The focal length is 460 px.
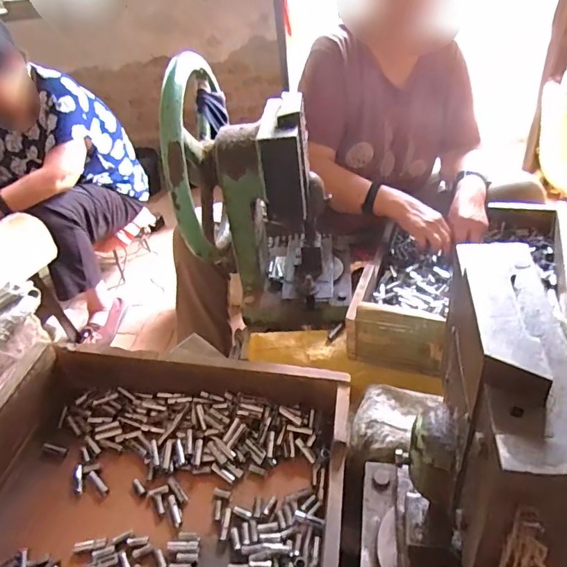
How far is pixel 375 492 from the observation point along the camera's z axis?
577 millimetres

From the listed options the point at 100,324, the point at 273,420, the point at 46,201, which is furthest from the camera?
the point at 100,324

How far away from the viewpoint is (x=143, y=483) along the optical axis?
2.045ft

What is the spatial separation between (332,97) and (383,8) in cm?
127.2

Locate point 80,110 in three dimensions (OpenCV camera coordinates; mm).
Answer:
(-658, -559, 1501)

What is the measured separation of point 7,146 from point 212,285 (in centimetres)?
107.9

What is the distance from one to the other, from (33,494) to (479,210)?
0.93 metres

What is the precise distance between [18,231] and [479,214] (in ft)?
3.73

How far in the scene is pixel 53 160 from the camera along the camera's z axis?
4.699 ft

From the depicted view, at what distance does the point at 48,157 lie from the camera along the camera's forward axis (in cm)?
145.9

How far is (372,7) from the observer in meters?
1.97

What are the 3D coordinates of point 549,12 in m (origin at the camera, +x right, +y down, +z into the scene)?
(1.160, -1.185, 2.025)

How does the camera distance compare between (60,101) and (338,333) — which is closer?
(338,333)

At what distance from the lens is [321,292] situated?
923 millimetres

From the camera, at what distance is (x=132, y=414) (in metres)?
0.70

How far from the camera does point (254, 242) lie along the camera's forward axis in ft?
2.92

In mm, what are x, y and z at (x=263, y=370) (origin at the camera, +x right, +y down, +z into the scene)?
(-30, 132, 707)

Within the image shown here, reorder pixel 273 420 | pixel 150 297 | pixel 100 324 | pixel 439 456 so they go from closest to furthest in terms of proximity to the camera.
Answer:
1. pixel 439 456
2. pixel 273 420
3. pixel 100 324
4. pixel 150 297

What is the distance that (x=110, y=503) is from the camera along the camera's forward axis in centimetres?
60.6

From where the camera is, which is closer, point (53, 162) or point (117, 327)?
point (53, 162)

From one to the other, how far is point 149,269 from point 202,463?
4.833 ft

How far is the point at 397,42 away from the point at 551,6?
2.229ft

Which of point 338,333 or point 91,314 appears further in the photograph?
point 91,314
